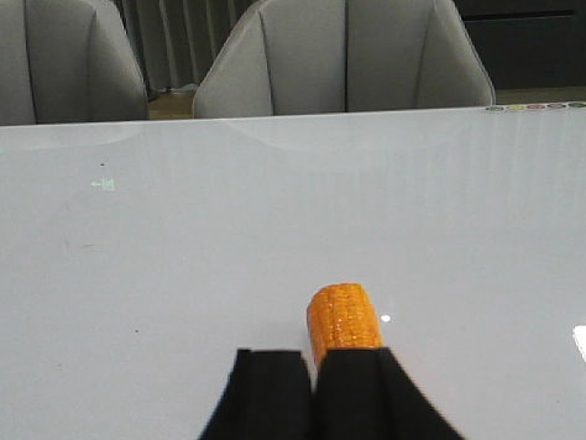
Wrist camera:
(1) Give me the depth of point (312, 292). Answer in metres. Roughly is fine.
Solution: Somewhere near 0.47 m.
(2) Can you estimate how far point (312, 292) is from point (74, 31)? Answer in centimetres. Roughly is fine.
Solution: Roughly 91 cm in a straight line.
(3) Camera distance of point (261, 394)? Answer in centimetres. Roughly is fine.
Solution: That's 10 cm.
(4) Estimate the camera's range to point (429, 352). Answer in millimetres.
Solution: 392 mm from the camera.
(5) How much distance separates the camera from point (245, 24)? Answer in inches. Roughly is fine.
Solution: Maybe 41 in.
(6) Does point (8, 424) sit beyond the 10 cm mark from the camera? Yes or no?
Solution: yes
